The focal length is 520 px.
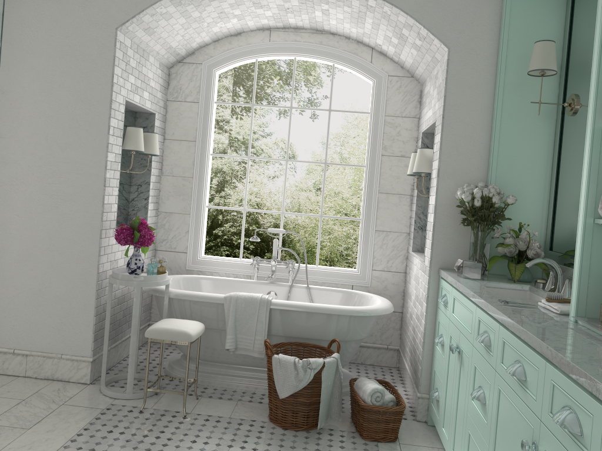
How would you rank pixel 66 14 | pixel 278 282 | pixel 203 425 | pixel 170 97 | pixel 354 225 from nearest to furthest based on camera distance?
pixel 203 425, pixel 66 14, pixel 278 282, pixel 170 97, pixel 354 225

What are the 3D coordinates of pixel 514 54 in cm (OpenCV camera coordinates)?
(152, -106, 370)

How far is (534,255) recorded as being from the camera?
339cm

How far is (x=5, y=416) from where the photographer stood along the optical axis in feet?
11.1

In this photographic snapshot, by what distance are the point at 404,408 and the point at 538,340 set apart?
178 cm

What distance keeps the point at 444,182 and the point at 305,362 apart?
162 centimetres

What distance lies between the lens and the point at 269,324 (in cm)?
409

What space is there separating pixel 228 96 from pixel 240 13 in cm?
575

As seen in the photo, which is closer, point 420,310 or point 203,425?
point 203,425

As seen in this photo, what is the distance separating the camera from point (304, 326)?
13.4 ft

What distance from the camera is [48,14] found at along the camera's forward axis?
13.2ft

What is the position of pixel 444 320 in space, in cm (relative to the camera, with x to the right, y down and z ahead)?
(97, 79, 352)

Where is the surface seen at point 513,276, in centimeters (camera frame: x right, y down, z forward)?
(135, 47, 330)

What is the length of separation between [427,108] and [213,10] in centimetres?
202

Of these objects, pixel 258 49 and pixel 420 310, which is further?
pixel 258 49

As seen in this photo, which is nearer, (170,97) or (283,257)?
(170,97)

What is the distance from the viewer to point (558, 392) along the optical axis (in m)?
1.72

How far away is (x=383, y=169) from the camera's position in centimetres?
504

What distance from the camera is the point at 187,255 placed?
518 cm

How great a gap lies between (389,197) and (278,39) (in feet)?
6.19

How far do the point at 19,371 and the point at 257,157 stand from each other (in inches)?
107

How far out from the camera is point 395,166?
5027 millimetres

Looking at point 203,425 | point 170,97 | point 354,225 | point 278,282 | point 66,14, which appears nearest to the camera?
point 203,425
